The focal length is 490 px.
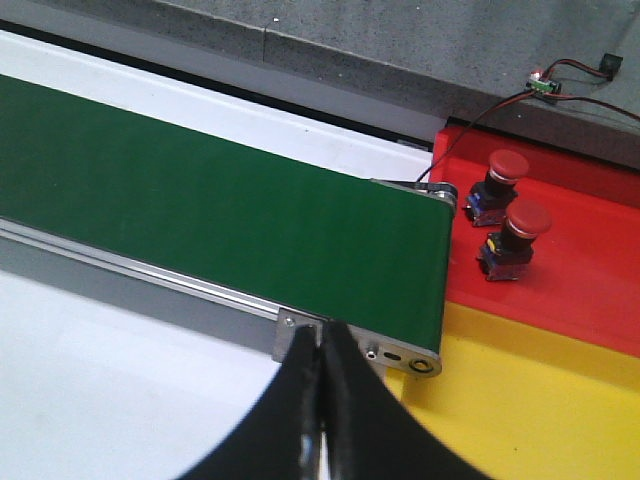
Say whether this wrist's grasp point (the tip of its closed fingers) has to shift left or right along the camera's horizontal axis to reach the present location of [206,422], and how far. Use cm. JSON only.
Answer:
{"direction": "left", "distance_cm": 7.9}

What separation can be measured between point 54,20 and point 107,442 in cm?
51.8

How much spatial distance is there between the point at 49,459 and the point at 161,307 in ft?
0.412

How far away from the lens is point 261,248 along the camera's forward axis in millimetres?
362

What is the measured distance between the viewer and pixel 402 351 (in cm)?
32.6

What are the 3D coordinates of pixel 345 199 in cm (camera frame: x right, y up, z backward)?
(2.4, 2.4, -41.0)

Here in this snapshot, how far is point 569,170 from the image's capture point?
556 mm

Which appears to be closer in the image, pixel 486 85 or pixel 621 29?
pixel 486 85

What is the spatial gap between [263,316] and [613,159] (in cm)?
41.8

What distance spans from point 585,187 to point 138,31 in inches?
21.51

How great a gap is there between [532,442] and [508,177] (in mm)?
225

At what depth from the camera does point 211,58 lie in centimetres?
58.1

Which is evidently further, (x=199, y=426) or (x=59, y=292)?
(x=59, y=292)

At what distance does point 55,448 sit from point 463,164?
47.9 centimetres

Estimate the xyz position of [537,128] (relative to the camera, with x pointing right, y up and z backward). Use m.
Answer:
(0.234, 0.106, -0.525)

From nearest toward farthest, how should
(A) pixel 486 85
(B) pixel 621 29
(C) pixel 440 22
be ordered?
1. (A) pixel 486 85
2. (C) pixel 440 22
3. (B) pixel 621 29

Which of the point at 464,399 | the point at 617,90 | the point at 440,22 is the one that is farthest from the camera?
the point at 440,22

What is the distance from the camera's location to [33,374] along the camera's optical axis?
1.139 ft

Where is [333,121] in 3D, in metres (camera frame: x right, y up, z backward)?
(0.020, 0.131, -0.603)

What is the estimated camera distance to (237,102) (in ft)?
1.965

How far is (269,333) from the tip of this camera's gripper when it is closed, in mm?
287

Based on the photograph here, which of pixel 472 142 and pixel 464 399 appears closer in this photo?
pixel 464 399

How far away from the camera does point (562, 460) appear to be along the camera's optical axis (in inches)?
14.02

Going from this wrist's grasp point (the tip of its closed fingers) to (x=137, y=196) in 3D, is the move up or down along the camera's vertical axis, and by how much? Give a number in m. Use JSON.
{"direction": "up", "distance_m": 0.056}

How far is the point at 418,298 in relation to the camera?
1.153 feet

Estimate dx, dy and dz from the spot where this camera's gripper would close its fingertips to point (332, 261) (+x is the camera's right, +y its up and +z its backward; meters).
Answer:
(0.009, 0.008, -0.247)

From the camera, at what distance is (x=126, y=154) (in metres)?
0.408
